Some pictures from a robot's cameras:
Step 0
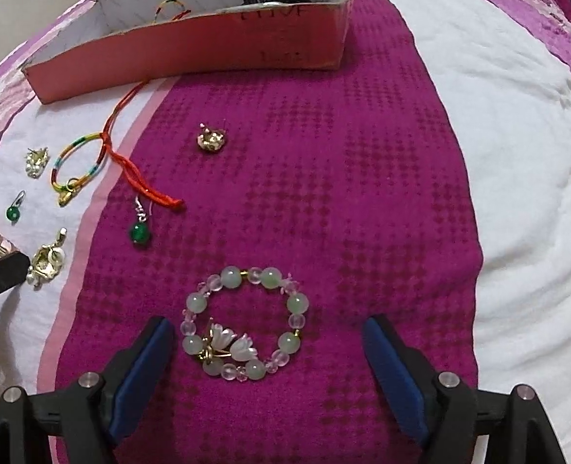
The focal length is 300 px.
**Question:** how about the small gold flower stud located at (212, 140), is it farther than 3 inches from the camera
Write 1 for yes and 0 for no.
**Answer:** 1

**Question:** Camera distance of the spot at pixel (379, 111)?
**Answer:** 6 inches

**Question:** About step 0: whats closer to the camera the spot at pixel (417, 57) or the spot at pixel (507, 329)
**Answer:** the spot at pixel (507, 329)

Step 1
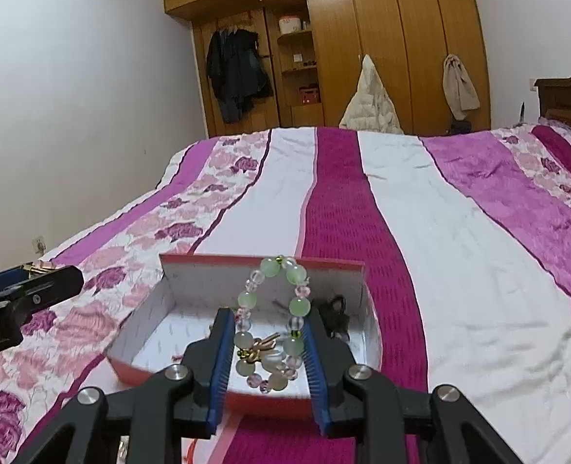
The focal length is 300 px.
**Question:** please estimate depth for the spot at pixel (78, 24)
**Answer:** 52 inches

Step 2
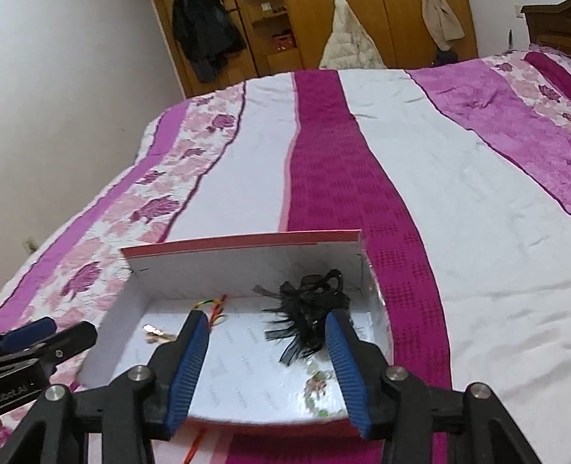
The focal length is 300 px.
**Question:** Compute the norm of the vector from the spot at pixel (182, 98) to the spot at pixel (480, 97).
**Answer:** 116 inches

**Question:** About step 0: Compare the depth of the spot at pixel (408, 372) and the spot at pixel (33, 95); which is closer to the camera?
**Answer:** the spot at pixel (408, 372)

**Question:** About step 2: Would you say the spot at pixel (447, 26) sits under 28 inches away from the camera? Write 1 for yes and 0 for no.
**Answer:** 0

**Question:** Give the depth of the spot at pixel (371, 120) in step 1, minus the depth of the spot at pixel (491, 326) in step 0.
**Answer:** 85 inches

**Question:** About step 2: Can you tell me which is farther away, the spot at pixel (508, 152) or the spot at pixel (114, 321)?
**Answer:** the spot at pixel (508, 152)

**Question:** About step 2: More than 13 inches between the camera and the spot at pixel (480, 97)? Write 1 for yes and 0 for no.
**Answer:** 1

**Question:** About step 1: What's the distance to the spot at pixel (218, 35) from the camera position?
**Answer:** 106 inches

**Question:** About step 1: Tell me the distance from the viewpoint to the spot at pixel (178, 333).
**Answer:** 14 inches

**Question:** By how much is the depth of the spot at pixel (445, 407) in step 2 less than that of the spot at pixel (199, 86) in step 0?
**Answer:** 4 inches

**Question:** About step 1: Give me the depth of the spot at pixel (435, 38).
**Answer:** 77 inches

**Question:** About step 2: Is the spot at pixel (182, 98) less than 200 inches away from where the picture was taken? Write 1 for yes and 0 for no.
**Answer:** 1

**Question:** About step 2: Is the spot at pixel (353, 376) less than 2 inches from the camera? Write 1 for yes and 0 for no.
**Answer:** 0

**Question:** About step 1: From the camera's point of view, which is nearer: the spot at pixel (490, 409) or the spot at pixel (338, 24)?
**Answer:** the spot at pixel (490, 409)

